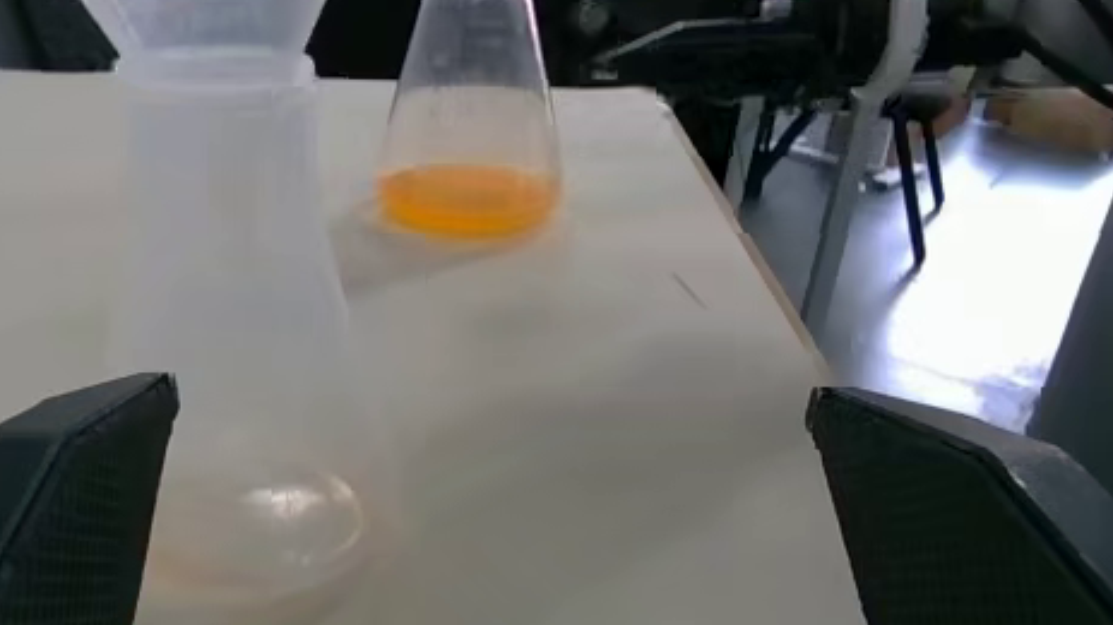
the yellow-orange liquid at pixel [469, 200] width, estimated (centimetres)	4
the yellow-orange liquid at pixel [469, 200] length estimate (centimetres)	9
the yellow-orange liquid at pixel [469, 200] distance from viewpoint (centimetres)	46
